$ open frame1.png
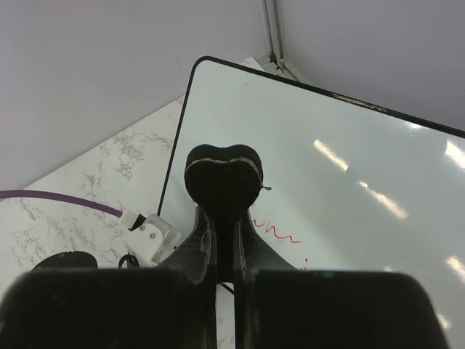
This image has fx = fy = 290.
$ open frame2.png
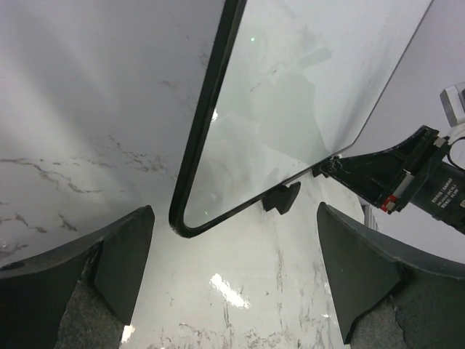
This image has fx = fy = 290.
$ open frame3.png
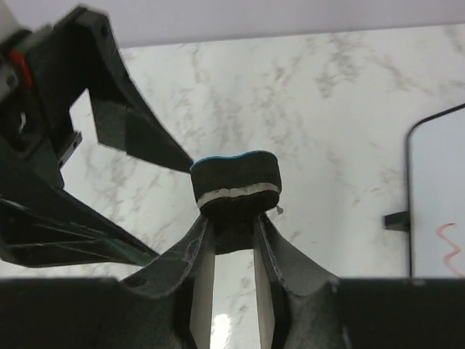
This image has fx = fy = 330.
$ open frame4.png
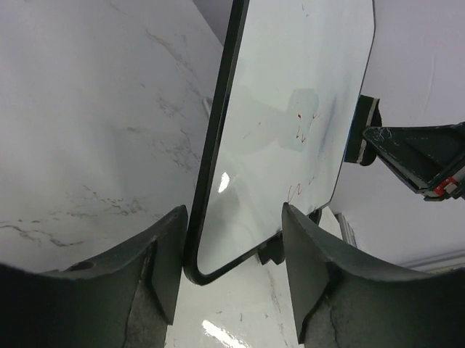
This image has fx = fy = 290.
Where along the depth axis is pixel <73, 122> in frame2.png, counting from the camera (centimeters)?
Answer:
about 13.0 centimetres
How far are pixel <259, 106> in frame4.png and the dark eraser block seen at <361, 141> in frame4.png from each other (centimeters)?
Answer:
about 19.6 centimetres
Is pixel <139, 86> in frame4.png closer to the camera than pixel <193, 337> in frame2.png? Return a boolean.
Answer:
false
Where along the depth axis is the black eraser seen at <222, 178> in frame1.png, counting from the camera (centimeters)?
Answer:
about 11.0 centimetres
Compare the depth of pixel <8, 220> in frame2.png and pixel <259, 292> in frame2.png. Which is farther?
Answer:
pixel <259, 292> in frame2.png
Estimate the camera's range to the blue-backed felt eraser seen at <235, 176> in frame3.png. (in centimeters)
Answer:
about 13.4 centimetres
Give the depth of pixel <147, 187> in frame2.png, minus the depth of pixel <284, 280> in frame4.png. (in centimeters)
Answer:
-13.6 centimetres
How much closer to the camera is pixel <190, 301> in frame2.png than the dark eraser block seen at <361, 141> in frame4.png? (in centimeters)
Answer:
13.3 centimetres
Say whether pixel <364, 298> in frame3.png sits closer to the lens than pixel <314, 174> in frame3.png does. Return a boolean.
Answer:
true
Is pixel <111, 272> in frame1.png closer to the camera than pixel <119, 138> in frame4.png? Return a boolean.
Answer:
true
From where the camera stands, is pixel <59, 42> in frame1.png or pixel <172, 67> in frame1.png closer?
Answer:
pixel <59, 42> in frame1.png
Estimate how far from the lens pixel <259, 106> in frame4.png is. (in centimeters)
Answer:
about 15.1 centimetres
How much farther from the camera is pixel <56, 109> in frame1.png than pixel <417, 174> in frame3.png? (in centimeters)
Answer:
17.4 centimetres
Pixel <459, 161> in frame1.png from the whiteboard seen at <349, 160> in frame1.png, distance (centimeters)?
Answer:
about 9.7 centimetres
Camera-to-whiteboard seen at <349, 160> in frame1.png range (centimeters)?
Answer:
about 31.4 centimetres
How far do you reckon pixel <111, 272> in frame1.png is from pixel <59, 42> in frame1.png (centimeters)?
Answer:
about 55.5 centimetres
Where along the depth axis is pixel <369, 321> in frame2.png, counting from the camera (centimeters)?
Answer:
about 9.0 centimetres
